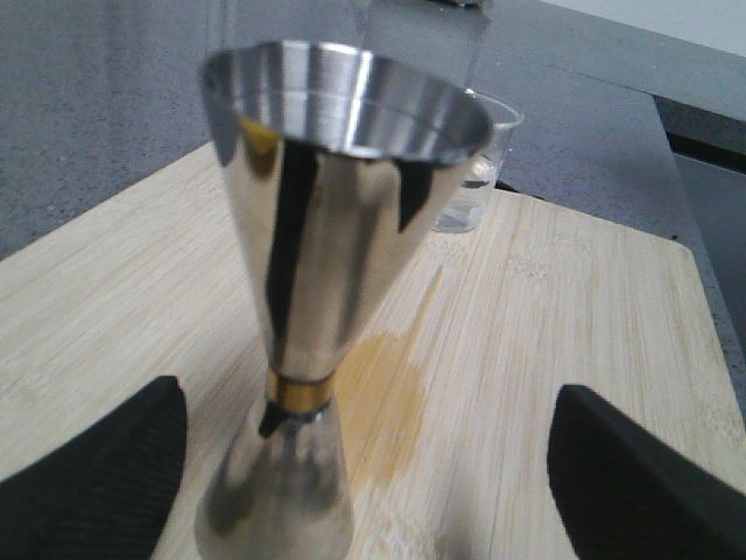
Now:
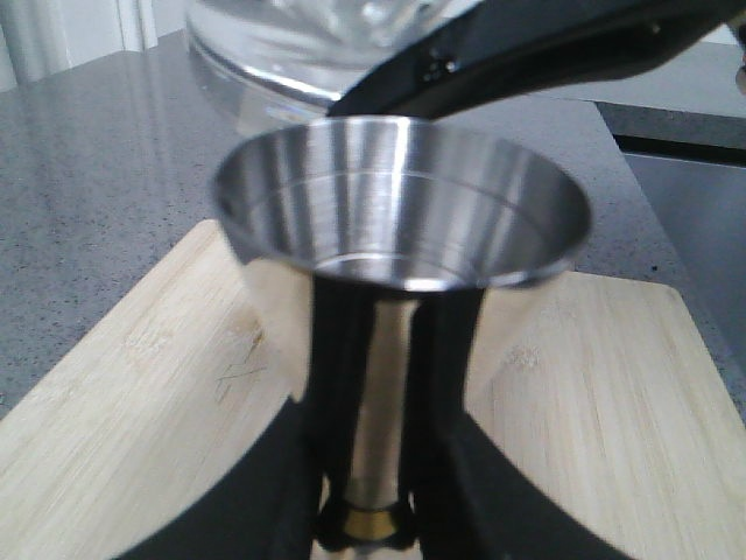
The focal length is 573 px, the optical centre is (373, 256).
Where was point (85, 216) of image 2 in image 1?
[158, 93]
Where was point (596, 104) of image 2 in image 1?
[653, 97]
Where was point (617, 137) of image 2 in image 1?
[669, 134]
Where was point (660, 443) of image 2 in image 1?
[643, 353]
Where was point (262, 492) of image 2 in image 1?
on the gripper
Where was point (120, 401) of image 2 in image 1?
[178, 225]
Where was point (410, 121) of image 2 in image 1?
moved
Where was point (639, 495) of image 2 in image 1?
[614, 382]
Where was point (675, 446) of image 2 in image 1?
[656, 357]
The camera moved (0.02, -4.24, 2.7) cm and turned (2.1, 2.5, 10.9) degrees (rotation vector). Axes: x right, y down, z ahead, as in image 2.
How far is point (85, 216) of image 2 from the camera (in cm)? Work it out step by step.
Match in image 1: (158, 93)
Lens distortion: small
Corrected for the turn = (158, 93) rotated by (-2.1, -2.5, -10.9) degrees = (106, 159)
Parallax in y = 159 - 216 = -57 px
Pixels from centre = 159 - 256 = -97 px
Depth = (focal length * move down - pixels from centre * move ahead) / parallax = (573 * (-4.24) - (-97) * 2.7) / (-57) = (-2429.52 - (-261.9)) / (-57) = -2167.62 / (-57) = 38.0 cm
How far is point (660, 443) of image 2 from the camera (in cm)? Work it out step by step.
Match in image 1: (643, 353)
Lens distortion: small
Corrected for the turn = (643, 353) rotated by (-2.1, -2.5, -10.9) degrees = (630, 323)
Parallax in y = 323 - 443 = -120 px
Pixels from centre = 323 - 256 = 67 px
Depth = (focal length * move down - pixels from centre * move ahead) / parallax = (573 * (-4.24) - 67 * 2.7) / (-120) = (-2429.52 - 180.9) / (-120) = -2610.42 / (-120) = 21.8 cm
